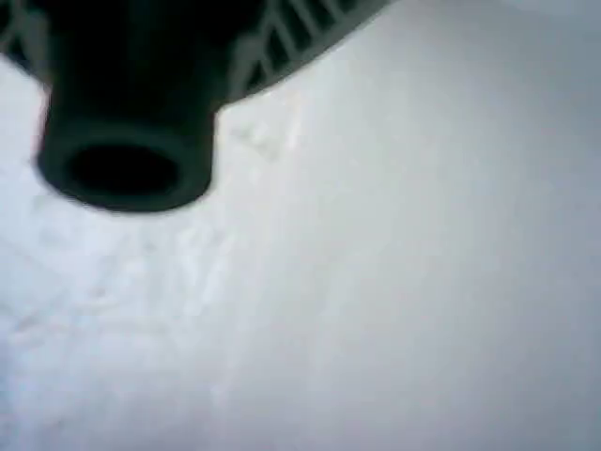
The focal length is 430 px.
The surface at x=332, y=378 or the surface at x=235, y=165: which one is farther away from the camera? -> Farther: the surface at x=332, y=378
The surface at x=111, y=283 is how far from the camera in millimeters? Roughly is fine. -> About 222 mm from the camera.
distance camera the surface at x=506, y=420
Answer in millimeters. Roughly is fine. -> About 254 mm from the camera.
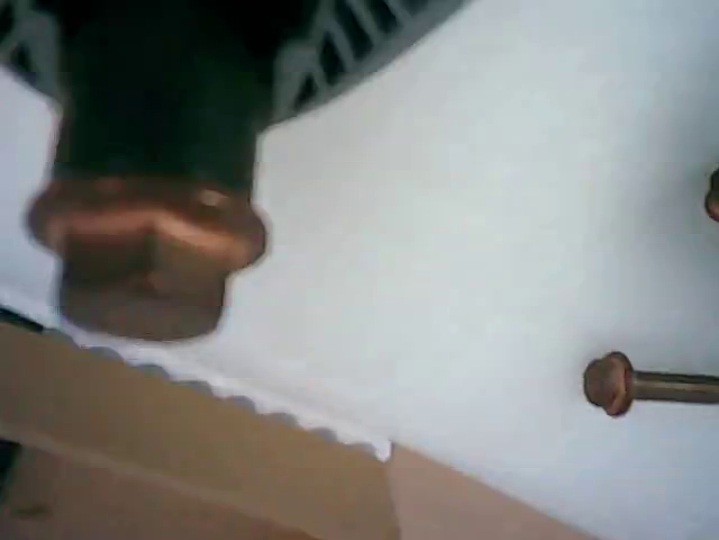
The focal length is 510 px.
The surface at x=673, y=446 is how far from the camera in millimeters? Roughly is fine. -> About 258 mm from the camera.
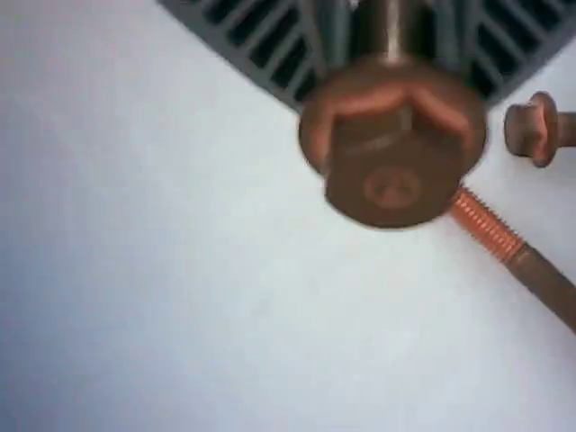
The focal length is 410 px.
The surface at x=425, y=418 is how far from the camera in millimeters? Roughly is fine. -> About 255 mm from the camera.
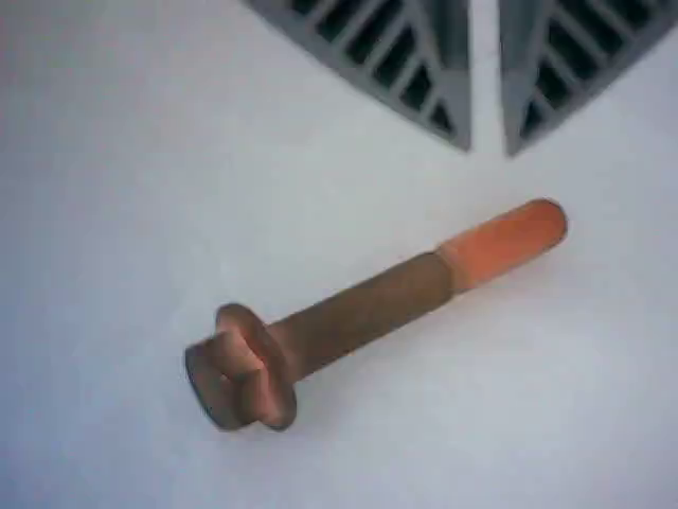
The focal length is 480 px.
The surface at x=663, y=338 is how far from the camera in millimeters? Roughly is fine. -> About 180 mm from the camera.
